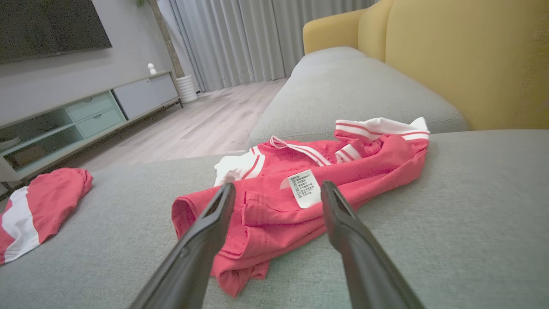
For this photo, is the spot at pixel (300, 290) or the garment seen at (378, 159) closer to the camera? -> the spot at pixel (300, 290)
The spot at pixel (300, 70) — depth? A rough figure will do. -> 1.3 meters
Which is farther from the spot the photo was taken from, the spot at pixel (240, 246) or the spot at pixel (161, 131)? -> the spot at pixel (161, 131)
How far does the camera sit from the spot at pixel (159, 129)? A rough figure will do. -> 2.2 meters
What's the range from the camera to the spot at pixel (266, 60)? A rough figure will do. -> 3.3 meters
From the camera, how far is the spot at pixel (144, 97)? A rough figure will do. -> 2.3 meters
